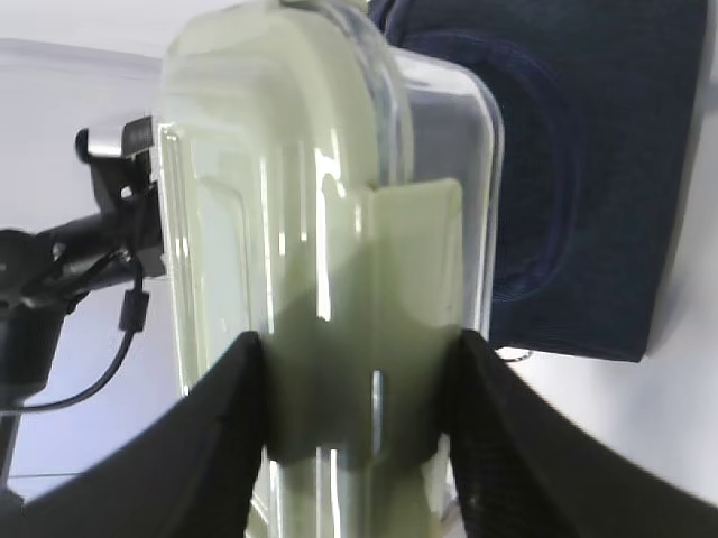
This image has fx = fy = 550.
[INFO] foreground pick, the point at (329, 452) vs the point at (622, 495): point at (622, 495)
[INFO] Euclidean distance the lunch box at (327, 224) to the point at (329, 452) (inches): 1.7
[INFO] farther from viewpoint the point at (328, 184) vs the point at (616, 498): point at (328, 184)
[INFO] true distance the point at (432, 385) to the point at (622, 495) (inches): 1.8
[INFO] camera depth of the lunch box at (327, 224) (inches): 3.7
